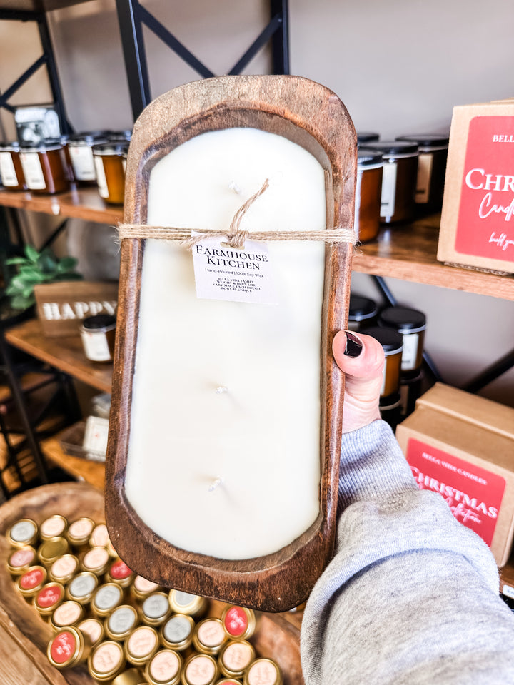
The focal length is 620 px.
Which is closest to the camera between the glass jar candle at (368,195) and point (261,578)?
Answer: point (261,578)
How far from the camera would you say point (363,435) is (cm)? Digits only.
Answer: 57.0
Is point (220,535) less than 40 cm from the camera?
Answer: no
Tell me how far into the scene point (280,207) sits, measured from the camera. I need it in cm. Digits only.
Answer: 46.6
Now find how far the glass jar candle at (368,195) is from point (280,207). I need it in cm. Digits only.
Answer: 16.6
